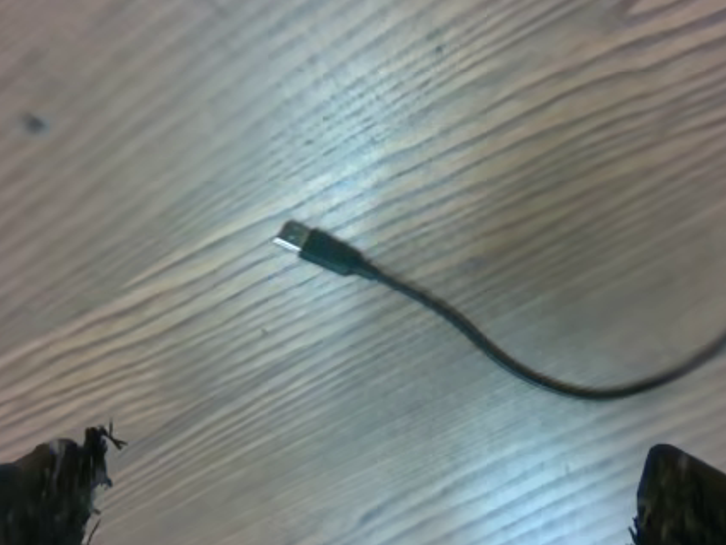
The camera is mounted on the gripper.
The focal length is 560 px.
Question: In this image, which is closer: the point at [187, 530] or the point at [301, 212]?
Answer: I'd say the point at [301, 212].

Question: What is the depth value of the point at [16, 308], in centimeters?
Answer: It's roughly 29.2 centimetres from the lens.

Question: How far from the camera would you say the point at [597, 202] is, in centimeters?
Answer: 25.1 centimetres, roughly.

Question: Is the point at [161, 339] at less than 21 centimetres from the camera? (yes/no)
Answer: no

Question: Estimate depth: the point at [462, 361]. Report lengths in centimeters.
Answer: I'd estimate 27.2 centimetres.

Question: What's the depth of the point at [417, 202] in this frame, in centimeters?
Answer: Maybe 26.0 centimetres.

